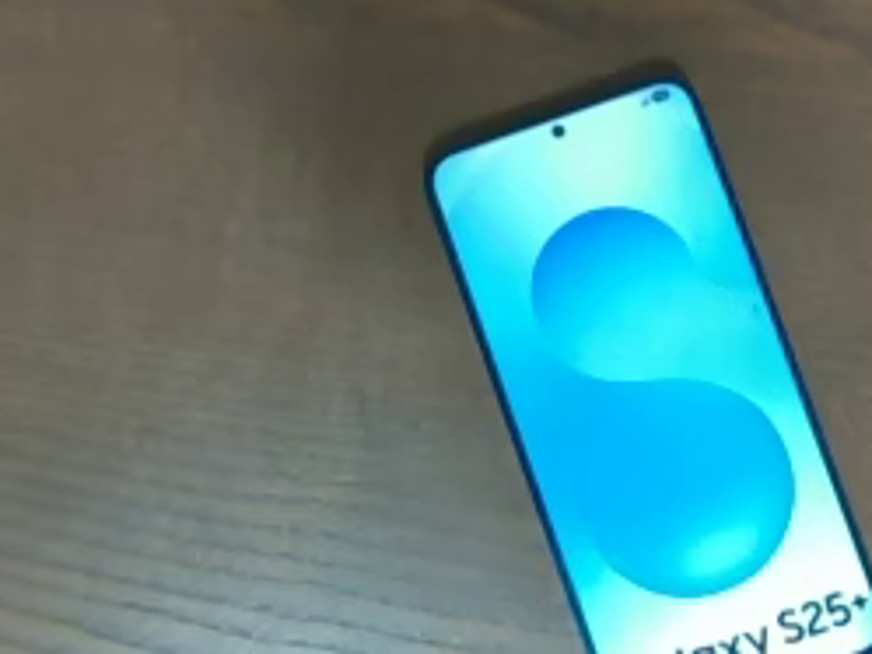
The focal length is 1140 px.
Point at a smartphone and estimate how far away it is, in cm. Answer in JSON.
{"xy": [712, 561], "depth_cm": 28.6}
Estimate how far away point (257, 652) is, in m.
0.294
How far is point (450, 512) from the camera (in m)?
0.297
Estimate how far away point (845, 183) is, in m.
0.304
